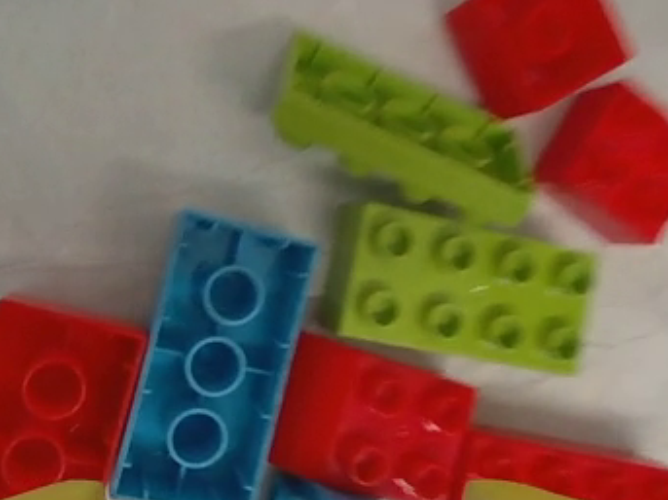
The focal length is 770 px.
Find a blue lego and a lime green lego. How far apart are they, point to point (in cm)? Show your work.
Blue lego: at (226, 321), depth ≈ 16.6 cm
Lime green lego: at (388, 127), depth ≈ 17.8 cm
Gap across the image ≈ 5.7 cm
Depth gap = 17.8 − 16.6 = 1.2 cm
Total distance = √(gap across the image² + depth gap²) = √(5.7² + 1.2²) = 5.8 cm
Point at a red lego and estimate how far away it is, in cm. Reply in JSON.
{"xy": [59, 366], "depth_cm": 15.9}
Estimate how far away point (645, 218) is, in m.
0.194
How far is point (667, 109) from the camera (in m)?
0.216
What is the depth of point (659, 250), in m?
0.216
